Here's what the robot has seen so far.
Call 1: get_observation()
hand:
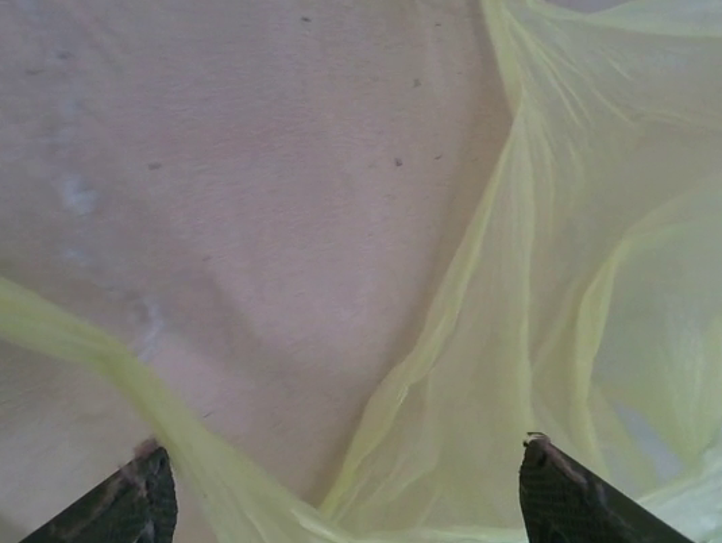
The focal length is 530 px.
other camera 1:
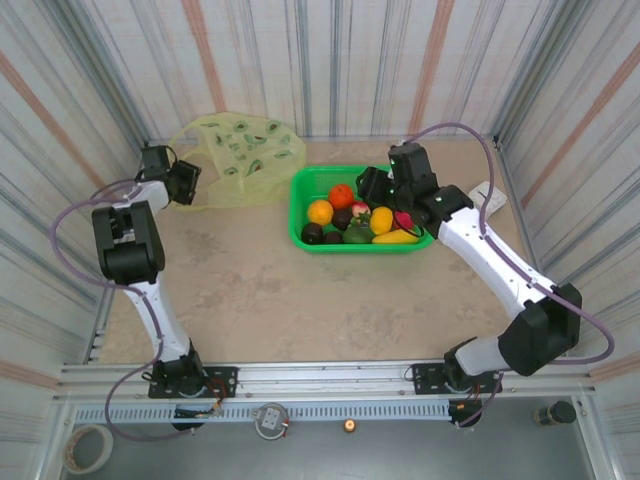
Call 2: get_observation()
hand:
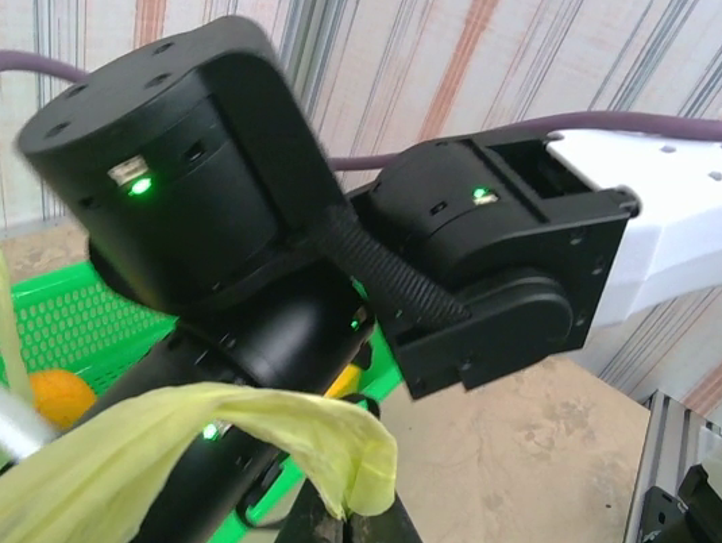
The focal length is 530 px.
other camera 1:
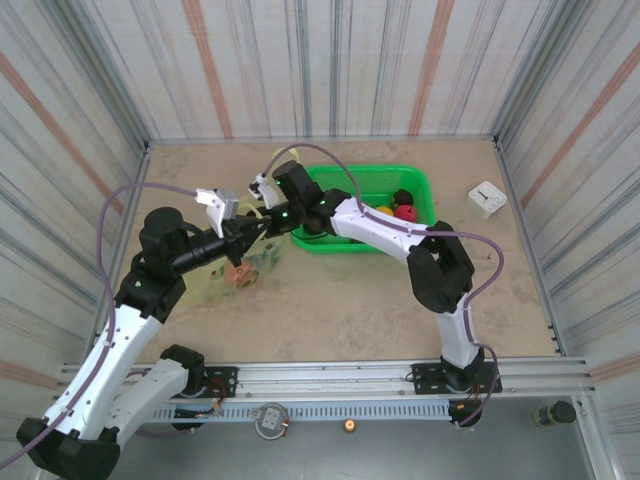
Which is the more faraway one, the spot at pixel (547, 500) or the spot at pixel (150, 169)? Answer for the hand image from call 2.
The spot at pixel (547, 500)
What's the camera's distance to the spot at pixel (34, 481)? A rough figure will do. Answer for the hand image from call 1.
Roughly 107 mm
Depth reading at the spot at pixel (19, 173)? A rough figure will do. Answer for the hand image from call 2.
Roughly 600 mm
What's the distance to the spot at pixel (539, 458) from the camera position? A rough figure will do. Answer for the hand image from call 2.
Roughly 573 mm
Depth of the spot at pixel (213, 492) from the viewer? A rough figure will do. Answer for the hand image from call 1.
Roughly 138 mm
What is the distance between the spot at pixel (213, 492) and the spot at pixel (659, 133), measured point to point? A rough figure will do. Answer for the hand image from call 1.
Roughly 254 mm
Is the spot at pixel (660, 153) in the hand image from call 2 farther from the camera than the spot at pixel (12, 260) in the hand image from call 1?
Yes
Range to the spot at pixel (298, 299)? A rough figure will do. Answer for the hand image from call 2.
Roughly 169 mm
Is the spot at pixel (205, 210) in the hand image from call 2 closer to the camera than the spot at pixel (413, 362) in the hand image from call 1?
Yes
